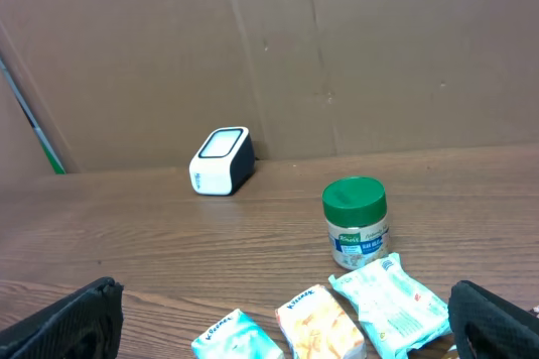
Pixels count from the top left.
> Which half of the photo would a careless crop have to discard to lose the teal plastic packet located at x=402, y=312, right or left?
Right
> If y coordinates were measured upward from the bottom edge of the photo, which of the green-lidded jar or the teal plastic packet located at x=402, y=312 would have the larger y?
The green-lidded jar
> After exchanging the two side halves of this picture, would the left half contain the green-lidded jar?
Yes
